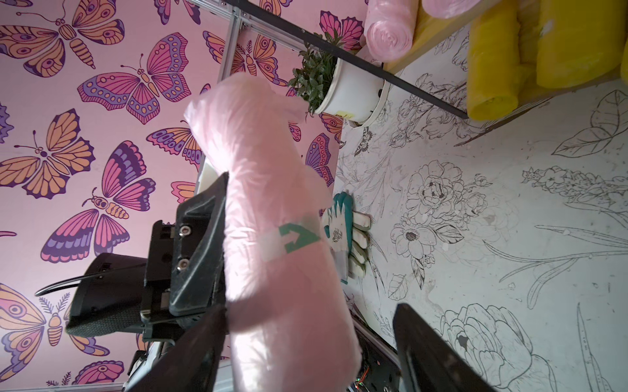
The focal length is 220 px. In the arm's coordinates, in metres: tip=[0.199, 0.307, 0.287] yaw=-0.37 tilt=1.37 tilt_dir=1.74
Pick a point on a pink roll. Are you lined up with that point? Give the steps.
Pink roll: at (391, 15)
Where the gripper would land if it went straight down: (622, 329)
Gap right in the image ≈ 0.040 m, after correcting for the viewing angle (in raw pixels, the point is left of the landing spot)
Gap up in the image ≈ 0.226 m
Image right, in the arm's axes = (cos(yaw), sin(yaw)) = (cos(-0.37), sin(-0.37)) = (0.932, -0.362)
Image up, in the arm's axes = (-sin(yaw), cos(yaw)) = (0.362, 0.932)
Move = gap right * image right + gap up * image up = 0.040 * (0.932, -0.362) + 0.226 * (0.362, 0.932) = (0.119, 0.196) m
New position = tip + move = (0.199, 0.307) + (0.119, 0.196) = (0.318, 0.503) m
Distance to move = sqrt(0.119^2 + 0.196^2) = 0.229 m
Lined up (within 0.02 m)? 0.229 >= 0.02, so no
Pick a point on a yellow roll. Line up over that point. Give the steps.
Yellow roll: at (494, 78)
Where the gripper would land if it went straight down: (622, 329)
Gap right in the image ≈ 0.035 m, after correcting for the viewing angle (in raw pixels, the point is left of the landing spot)
Gap up in the image ≈ 0.236 m
Image right, in the arm's axes = (cos(yaw), sin(yaw)) = (cos(-0.37), sin(-0.37)) = (0.932, -0.362)
Image up, in the arm's axes = (-sin(yaw), cos(yaw)) = (0.362, 0.932)
Move = gap right * image right + gap up * image up = 0.035 * (0.932, -0.362) + 0.236 * (0.362, 0.932) = (0.118, 0.207) m
New position = tip + move = (0.199, 0.307) + (0.118, 0.207) = (0.317, 0.514) m
Distance to move = sqrt(0.118^2 + 0.207^2) = 0.238 m
Lined up before the move (within 0.02 m)? 0.238 >= 0.02, so no
